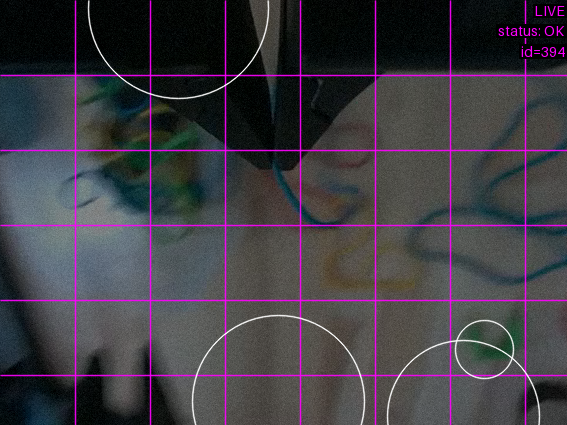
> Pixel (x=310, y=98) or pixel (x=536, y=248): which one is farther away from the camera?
Pixel (x=536, y=248)
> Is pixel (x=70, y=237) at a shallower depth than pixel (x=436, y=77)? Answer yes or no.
No
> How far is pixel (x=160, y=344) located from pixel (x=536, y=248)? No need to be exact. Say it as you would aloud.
Three hundred eighty-three millimetres
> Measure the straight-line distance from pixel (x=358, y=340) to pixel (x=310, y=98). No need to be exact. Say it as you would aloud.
Two hundred eighty-nine millimetres
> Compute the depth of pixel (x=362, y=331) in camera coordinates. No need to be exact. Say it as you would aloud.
Three hundred twelve millimetres
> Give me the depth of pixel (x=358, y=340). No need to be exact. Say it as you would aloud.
Three hundred eighteen millimetres
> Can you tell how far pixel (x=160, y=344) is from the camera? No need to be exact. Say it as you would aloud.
Four hundred thirty-eight millimetres
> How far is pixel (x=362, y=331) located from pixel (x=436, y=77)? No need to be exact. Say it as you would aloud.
Two hundred one millimetres
